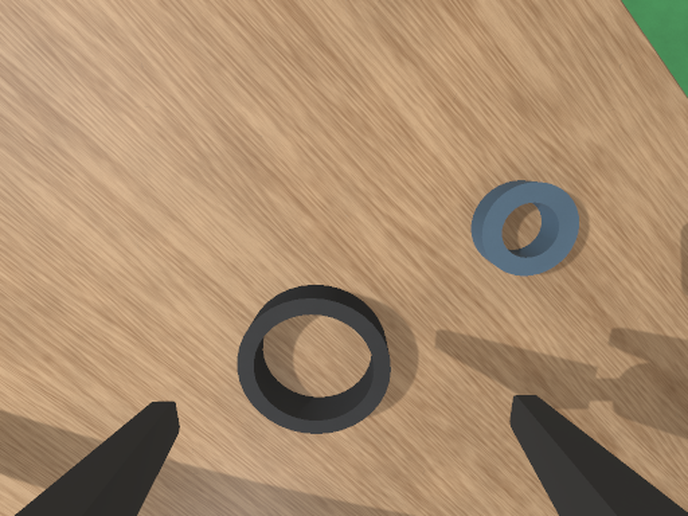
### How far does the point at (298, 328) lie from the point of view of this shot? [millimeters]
240

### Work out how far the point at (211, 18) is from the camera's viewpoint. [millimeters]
191

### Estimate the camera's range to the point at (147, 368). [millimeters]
250

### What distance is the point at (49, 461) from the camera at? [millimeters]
274

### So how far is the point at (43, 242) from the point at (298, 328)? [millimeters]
175

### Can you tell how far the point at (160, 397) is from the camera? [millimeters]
256

